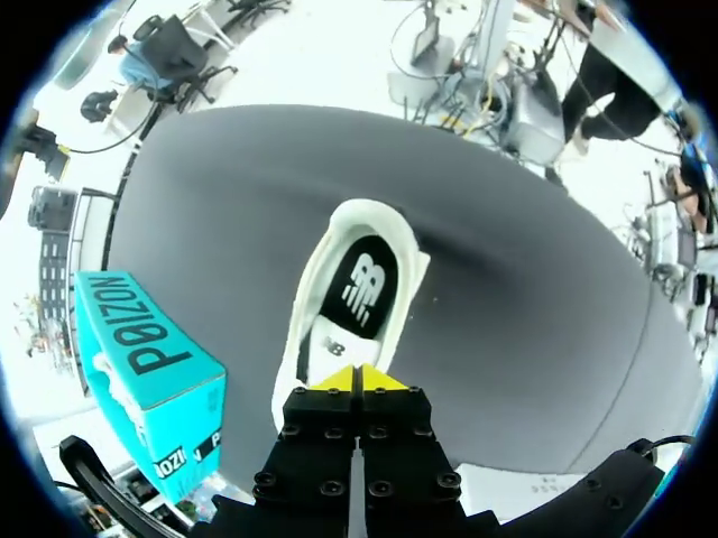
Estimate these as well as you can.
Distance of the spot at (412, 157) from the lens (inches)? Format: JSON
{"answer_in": 9.4}

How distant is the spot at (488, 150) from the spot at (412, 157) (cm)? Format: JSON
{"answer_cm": 9.6}

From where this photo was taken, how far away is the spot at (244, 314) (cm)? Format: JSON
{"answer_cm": 27.7}

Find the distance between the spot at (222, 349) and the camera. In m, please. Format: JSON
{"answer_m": 0.285}

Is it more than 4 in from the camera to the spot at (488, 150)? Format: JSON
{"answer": true}

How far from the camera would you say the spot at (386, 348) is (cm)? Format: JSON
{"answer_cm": 15.4}

